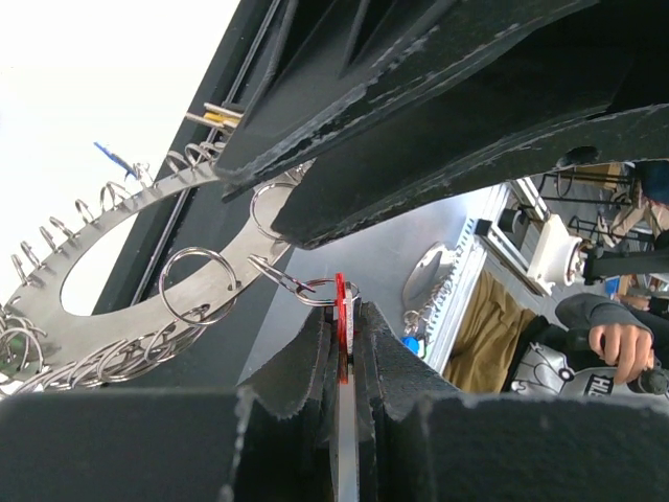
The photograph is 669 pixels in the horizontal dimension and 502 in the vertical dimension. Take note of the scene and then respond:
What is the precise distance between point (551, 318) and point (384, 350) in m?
1.17

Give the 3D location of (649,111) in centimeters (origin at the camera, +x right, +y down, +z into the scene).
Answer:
(7.2, -3.2, 9.9)

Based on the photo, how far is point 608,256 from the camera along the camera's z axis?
0.90m

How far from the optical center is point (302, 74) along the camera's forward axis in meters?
0.10

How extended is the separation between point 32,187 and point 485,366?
931 mm

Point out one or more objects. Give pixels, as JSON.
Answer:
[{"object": "red-tagged key", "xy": [339, 301]}, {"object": "blue tag", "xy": [115, 159]}, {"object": "keyring", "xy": [117, 363]}]

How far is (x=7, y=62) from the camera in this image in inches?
10.99

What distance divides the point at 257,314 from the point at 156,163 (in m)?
0.18

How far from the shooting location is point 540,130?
0.347 ft

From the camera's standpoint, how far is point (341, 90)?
94mm

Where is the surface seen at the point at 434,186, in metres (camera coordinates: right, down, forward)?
(0.027, -0.017, 0.120)

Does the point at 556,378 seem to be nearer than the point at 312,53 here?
No

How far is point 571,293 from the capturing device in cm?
107.5

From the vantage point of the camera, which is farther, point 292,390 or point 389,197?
point 389,197

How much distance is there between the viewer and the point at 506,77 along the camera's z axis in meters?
0.11

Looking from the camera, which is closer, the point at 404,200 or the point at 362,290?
the point at 404,200

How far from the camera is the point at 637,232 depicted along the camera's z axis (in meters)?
3.32

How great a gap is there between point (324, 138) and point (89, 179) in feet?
0.93
